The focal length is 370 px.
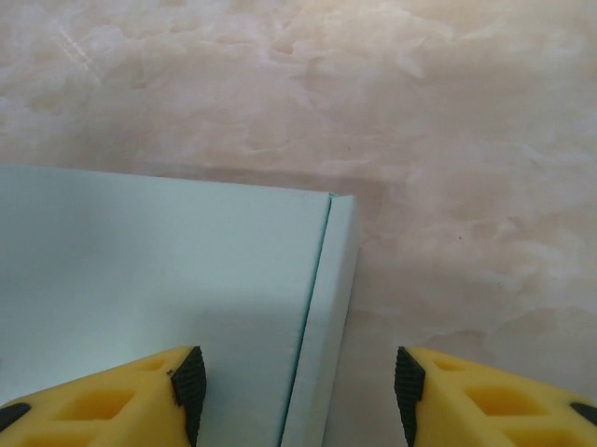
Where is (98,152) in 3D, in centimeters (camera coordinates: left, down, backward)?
(10.8, -4.1, -19.7)

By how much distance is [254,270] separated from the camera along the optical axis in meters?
0.104

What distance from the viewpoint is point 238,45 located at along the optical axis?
0.205 m

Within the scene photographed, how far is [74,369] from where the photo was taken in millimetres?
107

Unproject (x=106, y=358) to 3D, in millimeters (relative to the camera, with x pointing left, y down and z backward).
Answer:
(56, 38, -105)

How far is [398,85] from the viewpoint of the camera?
168mm

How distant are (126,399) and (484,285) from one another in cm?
11.4

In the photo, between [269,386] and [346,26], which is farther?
[346,26]

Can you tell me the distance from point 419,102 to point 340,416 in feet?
0.431

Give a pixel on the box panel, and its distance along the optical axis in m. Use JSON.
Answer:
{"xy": [159, 270], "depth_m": 0.111}

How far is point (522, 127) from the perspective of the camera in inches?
5.75

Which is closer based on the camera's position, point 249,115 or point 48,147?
point 249,115

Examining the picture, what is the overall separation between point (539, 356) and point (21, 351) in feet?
0.530

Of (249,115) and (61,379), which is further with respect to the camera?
(249,115)

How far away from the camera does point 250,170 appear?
16.9cm

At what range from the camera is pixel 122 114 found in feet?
0.671

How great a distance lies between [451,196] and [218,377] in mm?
106

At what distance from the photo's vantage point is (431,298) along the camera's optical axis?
12.9 cm
